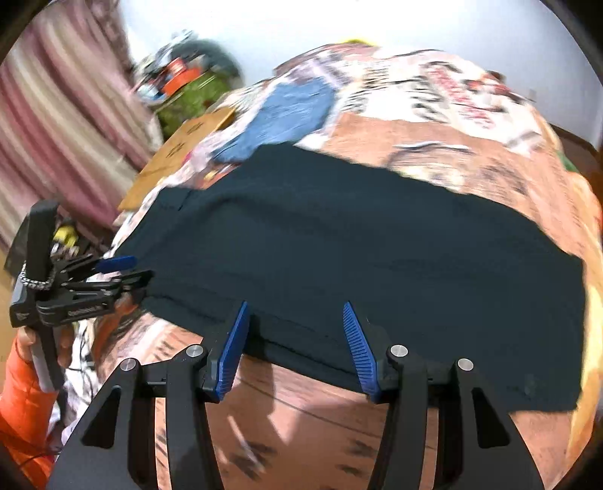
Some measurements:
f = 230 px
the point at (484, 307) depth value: 11.2 cm
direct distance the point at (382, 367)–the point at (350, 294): 7.9 cm
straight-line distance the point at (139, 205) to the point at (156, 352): 64.0 cm
